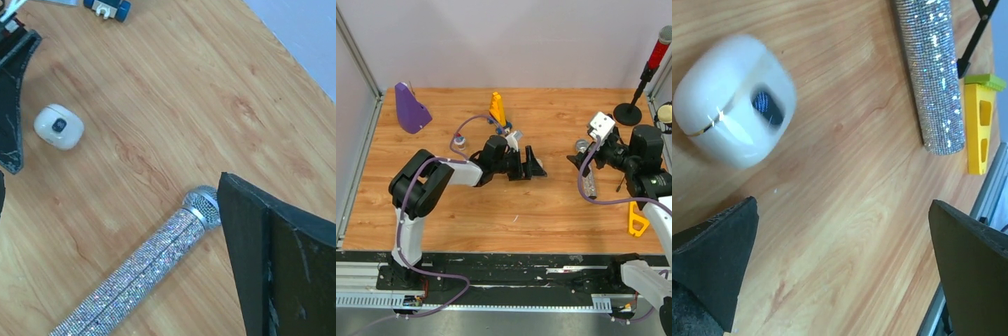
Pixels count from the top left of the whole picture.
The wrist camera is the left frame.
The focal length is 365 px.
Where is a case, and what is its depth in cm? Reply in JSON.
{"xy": [59, 126], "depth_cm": 39.6}
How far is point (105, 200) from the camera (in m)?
0.411
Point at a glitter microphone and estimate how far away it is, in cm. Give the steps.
Pixel: (141, 269)
Edges: (127, 259), (155, 286)
Span in the image = √((155 - 127)² + (286 - 259)²) = 39 px
True span ≈ 3.7 cm
Distance from the camera = focal length · true span / span in the image = 365 · 3.7 / 39 = 34.6 cm
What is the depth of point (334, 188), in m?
0.511
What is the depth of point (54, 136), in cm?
39.7
